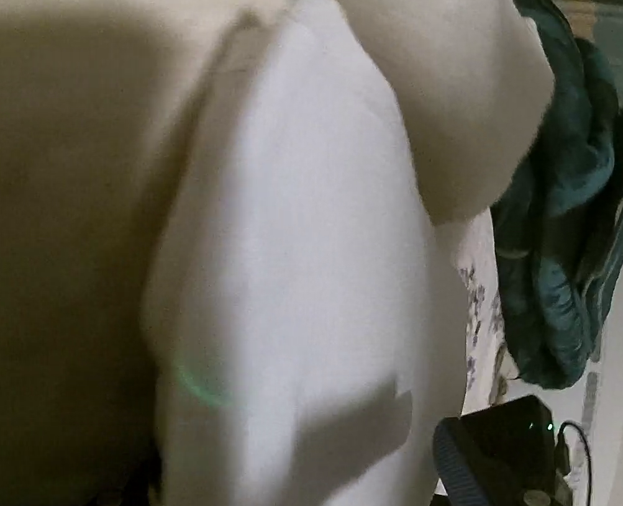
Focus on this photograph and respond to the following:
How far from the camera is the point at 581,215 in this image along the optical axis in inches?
17.92

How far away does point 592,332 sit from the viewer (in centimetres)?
68.6

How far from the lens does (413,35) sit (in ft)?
0.45

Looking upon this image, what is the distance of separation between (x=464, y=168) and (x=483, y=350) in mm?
467

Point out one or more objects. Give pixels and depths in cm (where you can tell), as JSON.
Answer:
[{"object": "small white garment", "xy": [292, 246]}, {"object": "floral bedspread", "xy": [7, 209]}, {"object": "teal garment", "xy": [559, 209], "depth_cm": 45.8}]

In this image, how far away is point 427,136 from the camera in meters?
0.18

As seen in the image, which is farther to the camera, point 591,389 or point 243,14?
point 591,389

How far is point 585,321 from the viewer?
645mm

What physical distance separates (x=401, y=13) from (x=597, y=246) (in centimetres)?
48.0

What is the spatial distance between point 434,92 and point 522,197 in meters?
0.41

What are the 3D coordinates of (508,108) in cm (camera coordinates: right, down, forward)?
(10.7, -8.5, 18.3)

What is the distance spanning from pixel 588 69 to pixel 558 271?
423 mm

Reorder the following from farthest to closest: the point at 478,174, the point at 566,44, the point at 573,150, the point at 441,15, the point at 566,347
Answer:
the point at 566,347
the point at 566,44
the point at 573,150
the point at 478,174
the point at 441,15

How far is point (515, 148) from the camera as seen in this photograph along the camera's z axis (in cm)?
20.3

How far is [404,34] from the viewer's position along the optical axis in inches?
5.41

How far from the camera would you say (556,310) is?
0.62 meters

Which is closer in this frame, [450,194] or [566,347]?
[450,194]

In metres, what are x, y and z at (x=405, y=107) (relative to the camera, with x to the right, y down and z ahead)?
(0.042, -0.069, 0.165)
